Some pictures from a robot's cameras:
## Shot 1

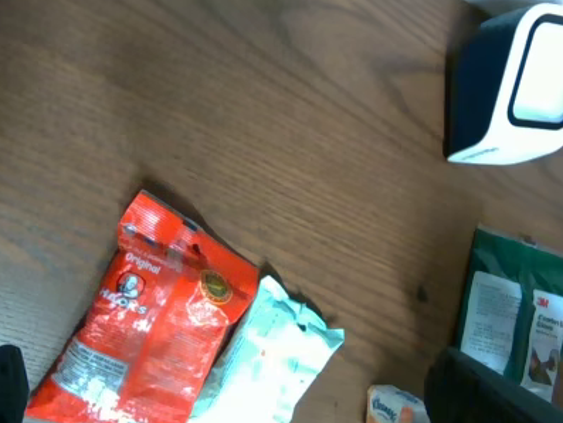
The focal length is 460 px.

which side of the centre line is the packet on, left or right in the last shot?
left
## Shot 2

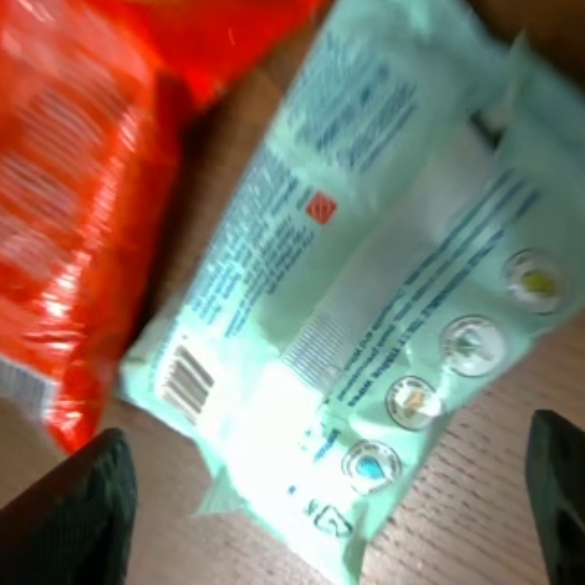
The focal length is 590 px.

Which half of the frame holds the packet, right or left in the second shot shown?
left
